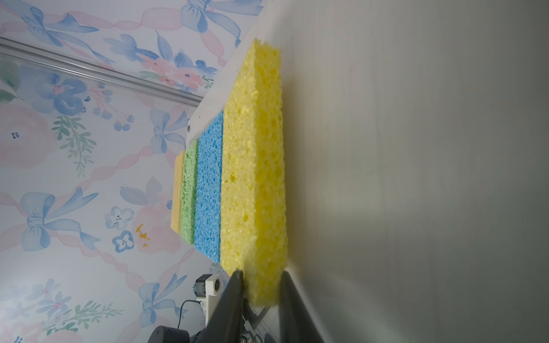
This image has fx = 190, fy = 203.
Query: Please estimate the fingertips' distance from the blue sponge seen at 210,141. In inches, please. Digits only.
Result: 5.3
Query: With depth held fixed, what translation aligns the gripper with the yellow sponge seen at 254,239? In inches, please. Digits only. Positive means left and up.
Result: 0.1, 1.0
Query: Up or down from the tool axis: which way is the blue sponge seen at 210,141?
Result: up
